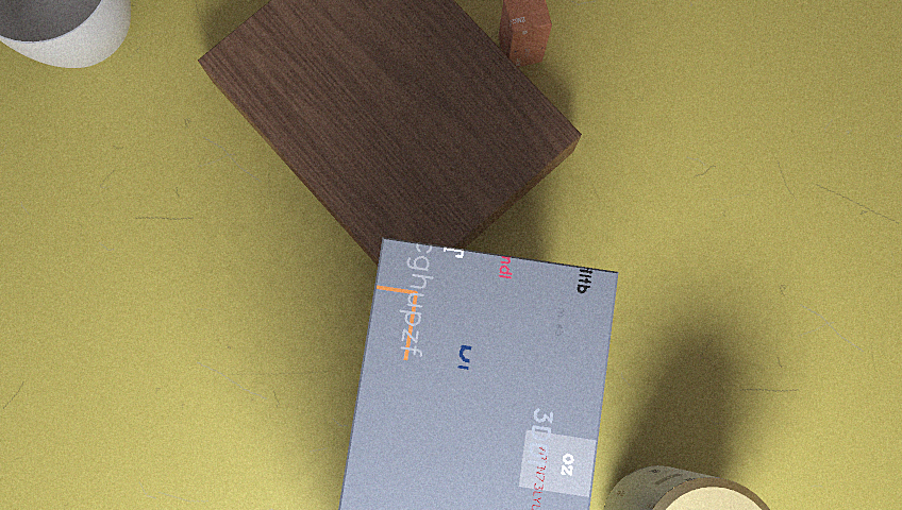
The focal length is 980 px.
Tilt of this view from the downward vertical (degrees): 9°
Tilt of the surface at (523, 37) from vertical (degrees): 0°
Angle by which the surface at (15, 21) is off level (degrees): 74°
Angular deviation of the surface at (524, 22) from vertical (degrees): 89°
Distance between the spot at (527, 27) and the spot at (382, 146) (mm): 106 millimetres
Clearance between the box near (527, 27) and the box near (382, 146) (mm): 5 millimetres
